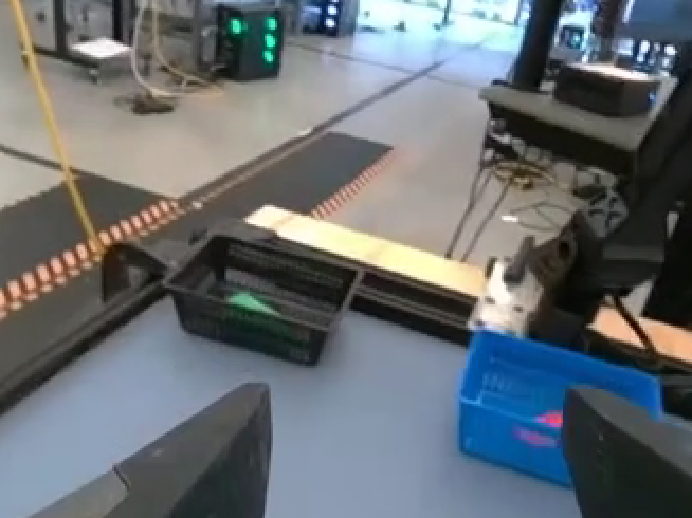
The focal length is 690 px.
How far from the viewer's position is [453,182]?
3692 mm

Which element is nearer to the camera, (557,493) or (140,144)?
(557,493)

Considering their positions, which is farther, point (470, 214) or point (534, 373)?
point (470, 214)

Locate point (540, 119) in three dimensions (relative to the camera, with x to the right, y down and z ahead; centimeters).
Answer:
(28.2, -20.2, 100.7)

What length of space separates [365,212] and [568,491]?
2.69m

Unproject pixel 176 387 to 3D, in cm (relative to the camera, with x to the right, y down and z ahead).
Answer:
(-13.6, 10.4, 54.7)

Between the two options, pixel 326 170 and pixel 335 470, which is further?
pixel 326 170

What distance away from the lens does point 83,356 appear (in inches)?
22.28

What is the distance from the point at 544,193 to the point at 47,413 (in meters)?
3.45

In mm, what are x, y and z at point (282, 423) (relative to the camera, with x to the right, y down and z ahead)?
(-49, 128, 527)

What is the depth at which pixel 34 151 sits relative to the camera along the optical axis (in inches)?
128.36

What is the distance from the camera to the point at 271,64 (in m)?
5.16

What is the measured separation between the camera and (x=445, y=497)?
0.48m

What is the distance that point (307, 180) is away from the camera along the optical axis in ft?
11.25

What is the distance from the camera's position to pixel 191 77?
4.81 metres

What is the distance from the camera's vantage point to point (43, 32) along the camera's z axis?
4979 millimetres

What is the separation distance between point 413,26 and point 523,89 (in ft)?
17.74

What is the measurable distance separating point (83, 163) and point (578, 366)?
3.05 metres

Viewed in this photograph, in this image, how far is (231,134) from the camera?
3.91 m

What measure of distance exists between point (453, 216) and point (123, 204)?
1500mm

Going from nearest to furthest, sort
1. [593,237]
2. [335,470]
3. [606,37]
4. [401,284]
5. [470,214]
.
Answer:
1. [335,470]
2. [593,237]
3. [401,284]
4. [606,37]
5. [470,214]

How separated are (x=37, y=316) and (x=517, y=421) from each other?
6.182 feet

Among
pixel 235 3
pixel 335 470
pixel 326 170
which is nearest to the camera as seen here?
pixel 335 470
